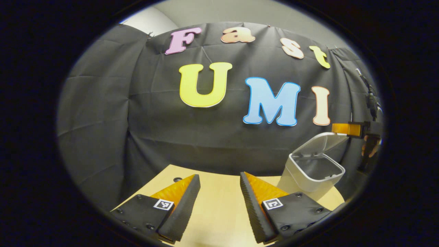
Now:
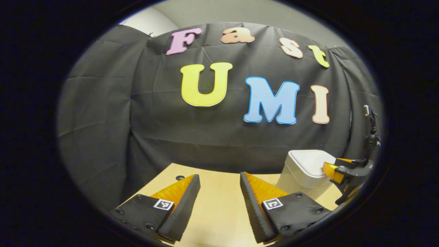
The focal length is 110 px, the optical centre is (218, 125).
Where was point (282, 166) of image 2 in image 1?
[282, 168]
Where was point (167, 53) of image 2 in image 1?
[166, 53]
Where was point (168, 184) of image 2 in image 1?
[168, 184]
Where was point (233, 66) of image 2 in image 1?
[233, 66]
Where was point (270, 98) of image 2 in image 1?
[271, 99]
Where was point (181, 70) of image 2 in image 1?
[179, 69]
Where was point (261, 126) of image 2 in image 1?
[261, 127]
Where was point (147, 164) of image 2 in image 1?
[145, 165]
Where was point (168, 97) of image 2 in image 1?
[166, 98]
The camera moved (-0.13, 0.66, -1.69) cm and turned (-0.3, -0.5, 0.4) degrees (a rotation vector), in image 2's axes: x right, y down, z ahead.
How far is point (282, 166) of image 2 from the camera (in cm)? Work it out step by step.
Match in image 1: (282, 168)
Lens distortion: too large to triangulate
Estimated depth ≈ 71.6 cm
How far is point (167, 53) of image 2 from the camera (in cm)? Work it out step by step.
Match in image 1: (166, 53)
Lens distortion: too large to triangulate
Estimated depth ≈ 70.2 cm
